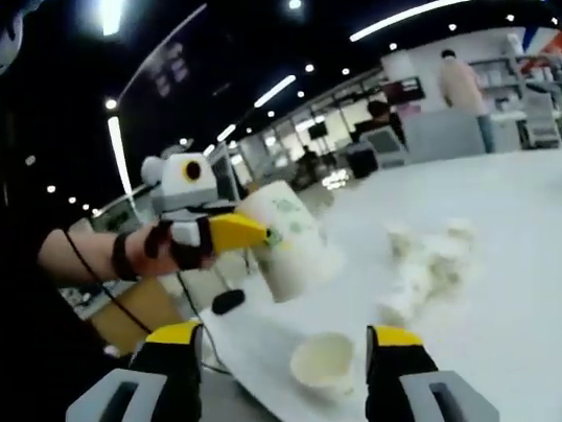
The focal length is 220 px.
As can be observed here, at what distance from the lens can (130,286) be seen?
1.394 m

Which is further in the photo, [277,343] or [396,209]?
[396,209]

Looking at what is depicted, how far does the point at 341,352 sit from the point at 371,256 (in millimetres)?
320

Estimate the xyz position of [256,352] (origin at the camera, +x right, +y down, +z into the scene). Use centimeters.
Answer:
(-4.4, 24.6, 32.8)

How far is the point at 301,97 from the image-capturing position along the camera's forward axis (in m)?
5.312

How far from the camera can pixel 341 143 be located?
5.108 meters

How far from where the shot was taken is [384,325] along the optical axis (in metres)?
0.271

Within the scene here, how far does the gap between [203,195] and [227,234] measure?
0.110m

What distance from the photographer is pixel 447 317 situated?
219 mm

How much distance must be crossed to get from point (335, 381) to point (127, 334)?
205.8 cm

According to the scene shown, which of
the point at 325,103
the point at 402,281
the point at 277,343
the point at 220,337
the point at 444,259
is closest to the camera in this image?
the point at 444,259

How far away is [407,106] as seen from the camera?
238.5 centimetres

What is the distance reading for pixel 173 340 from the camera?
7.7 cm

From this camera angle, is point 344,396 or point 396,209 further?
point 396,209

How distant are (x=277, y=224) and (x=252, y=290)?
1.469 ft

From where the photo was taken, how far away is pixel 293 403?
0.673ft

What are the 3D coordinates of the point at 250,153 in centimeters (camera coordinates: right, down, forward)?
(-83.7, -159.4, 588.8)
